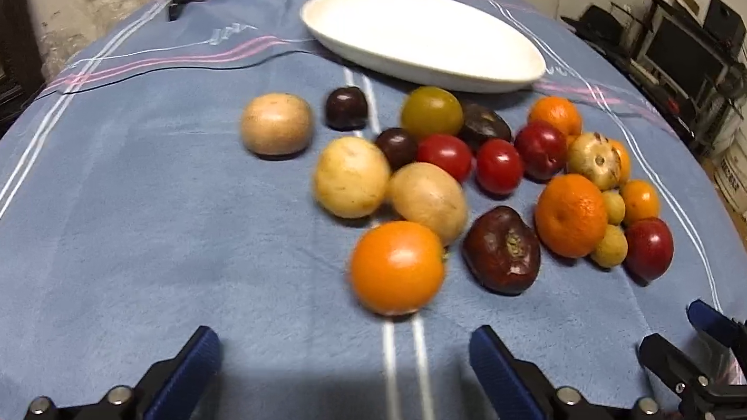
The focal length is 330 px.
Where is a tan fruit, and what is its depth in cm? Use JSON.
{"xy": [423, 194], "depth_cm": 13.3}
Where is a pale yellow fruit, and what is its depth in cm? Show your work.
Location: (350, 173)
Edge pixels: (341, 217), (361, 138)
Span in pixels = sqrt((361 - 341)^2 + (217 - 138)^2) = 81 px
Physical span: about 3.8 cm
Distance = focal length * physical span / span in pixels = 330 * 3.8 / 81 = 15.5 cm
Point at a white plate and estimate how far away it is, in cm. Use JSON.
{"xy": [429, 39], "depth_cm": 30.2}
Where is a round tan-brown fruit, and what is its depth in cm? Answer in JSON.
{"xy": [277, 123], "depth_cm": 17.2}
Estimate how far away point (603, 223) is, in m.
0.131
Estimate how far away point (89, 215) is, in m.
0.157
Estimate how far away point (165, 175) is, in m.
0.176
